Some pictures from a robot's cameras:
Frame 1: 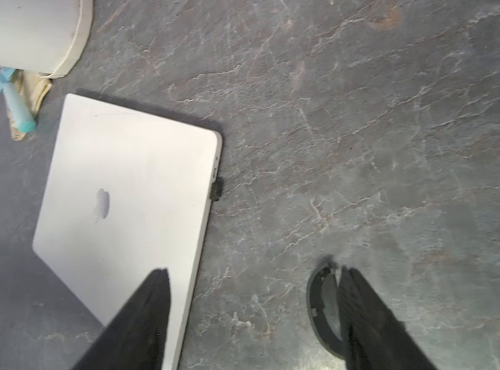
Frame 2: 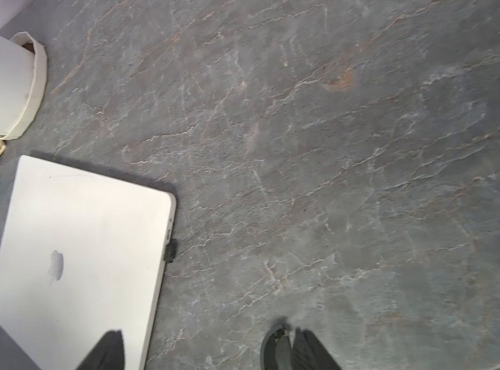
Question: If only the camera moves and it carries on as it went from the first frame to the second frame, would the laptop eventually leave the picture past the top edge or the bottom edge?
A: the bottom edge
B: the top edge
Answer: A

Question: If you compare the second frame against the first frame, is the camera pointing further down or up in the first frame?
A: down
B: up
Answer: A

